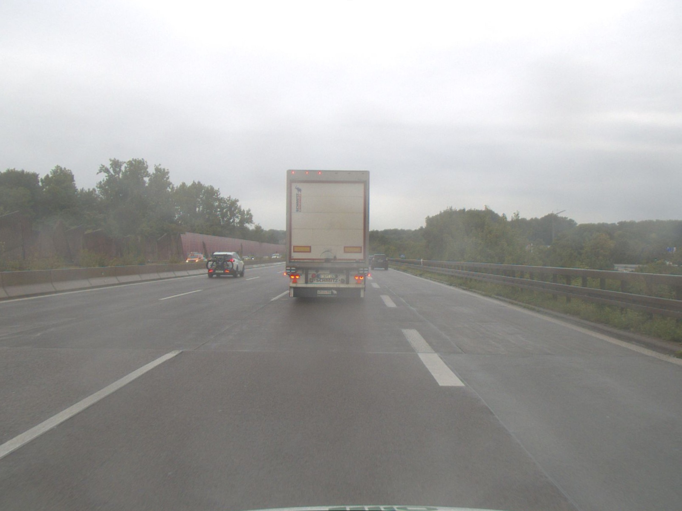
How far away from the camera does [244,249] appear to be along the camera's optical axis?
20306 mm

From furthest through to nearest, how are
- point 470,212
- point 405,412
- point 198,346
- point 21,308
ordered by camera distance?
point 470,212 → point 21,308 → point 198,346 → point 405,412

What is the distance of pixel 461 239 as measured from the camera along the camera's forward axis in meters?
71.5

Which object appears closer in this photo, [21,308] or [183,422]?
[183,422]

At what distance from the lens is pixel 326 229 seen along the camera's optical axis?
67.3ft

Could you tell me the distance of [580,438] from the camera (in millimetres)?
5886

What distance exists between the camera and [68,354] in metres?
10.2

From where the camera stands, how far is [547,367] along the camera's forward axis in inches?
366

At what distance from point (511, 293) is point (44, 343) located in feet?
56.5

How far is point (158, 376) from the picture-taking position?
840 centimetres

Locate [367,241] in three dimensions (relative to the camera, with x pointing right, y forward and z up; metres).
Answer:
(0.79, 20.39, 0.39)

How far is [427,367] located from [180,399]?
3.53 meters

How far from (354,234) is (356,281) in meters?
1.36

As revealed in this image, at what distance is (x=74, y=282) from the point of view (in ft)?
89.7

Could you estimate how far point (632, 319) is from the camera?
14325 mm

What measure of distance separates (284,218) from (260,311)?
3.38 meters

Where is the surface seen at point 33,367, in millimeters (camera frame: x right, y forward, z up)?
(-4069, 9168, -1419)

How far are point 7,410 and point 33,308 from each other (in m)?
12.7

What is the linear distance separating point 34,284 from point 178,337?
1386 centimetres

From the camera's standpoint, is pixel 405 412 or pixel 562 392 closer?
pixel 405 412

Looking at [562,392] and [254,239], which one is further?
[254,239]

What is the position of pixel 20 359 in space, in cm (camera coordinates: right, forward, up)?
(-456, 983, -141)

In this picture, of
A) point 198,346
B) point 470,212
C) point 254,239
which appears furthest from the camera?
point 470,212
